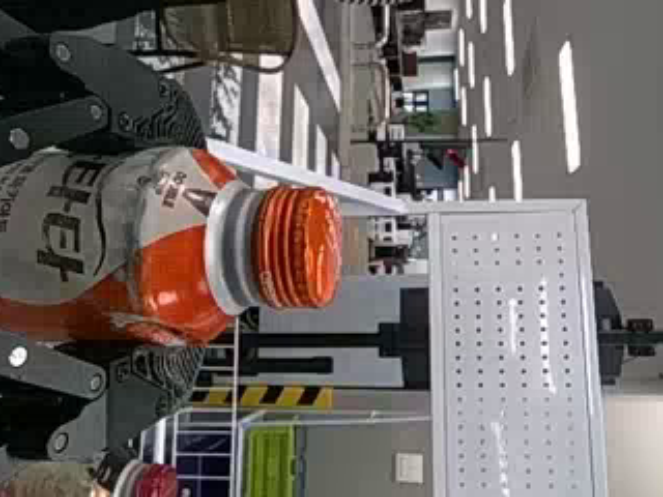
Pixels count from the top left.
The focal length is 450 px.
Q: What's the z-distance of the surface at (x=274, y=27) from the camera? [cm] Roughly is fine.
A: 186
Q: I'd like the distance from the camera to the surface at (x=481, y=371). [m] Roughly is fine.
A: 0.52
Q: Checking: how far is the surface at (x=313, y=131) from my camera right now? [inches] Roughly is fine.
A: 205
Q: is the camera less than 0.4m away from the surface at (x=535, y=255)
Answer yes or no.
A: No.
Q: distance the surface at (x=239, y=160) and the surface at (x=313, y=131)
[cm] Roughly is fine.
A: 499
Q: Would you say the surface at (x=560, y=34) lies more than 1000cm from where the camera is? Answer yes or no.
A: No.
